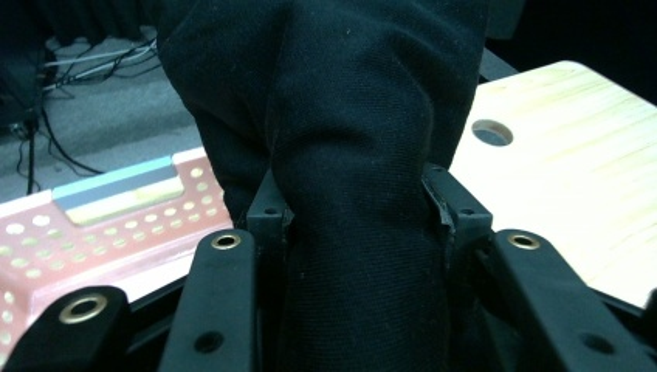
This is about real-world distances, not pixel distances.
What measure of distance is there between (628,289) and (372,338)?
1.069ft

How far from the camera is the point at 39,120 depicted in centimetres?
133.6

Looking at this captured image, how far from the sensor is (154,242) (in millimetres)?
285

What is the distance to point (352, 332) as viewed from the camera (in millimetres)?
74

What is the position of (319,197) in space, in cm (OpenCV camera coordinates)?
(-0.2, 0.3, 8.0)

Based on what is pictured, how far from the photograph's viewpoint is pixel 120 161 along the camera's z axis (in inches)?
47.59

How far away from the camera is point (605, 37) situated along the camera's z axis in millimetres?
958

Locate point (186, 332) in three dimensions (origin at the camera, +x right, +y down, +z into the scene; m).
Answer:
(-0.022, 0.022, 0.051)

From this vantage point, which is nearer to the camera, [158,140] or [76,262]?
[76,262]

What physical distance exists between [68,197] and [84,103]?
151.5cm

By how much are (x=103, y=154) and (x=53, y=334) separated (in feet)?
4.688

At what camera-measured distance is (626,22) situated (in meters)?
0.902

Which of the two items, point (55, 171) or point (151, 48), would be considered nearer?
point (55, 171)

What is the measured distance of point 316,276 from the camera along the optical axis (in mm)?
77

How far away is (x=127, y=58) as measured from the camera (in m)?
1.646

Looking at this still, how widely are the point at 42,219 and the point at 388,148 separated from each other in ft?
0.848

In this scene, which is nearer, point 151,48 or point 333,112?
point 333,112

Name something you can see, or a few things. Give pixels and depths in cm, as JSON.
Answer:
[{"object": "pink basket", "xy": [99, 225], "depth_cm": 25.1}, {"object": "black cloth", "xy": [357, 192], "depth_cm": 7.9}, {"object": "table", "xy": [575, 172], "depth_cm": 36.7}]
